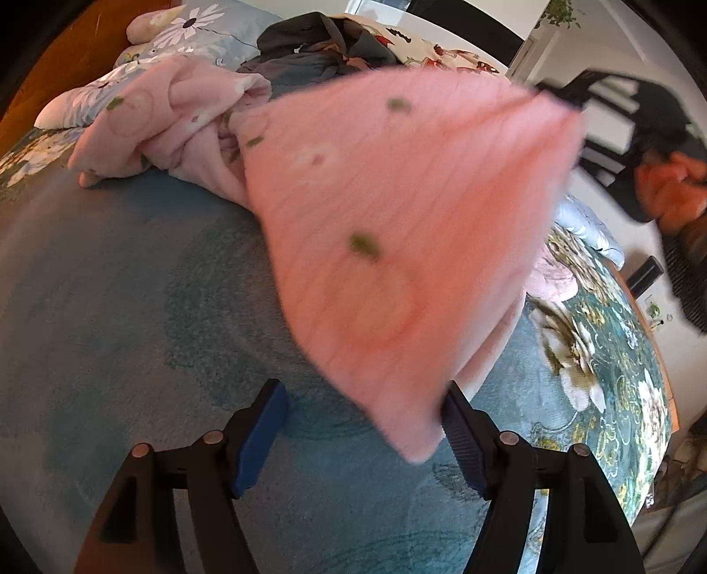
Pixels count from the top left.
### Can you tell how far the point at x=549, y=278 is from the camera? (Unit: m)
0.290 m

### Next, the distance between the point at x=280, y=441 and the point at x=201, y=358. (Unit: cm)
6.2 cm

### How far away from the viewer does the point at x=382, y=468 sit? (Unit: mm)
128 mm

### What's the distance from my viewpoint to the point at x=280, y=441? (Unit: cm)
12.2 cm

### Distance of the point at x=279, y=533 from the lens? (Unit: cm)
9.3 cm

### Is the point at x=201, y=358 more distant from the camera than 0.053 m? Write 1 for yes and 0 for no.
1

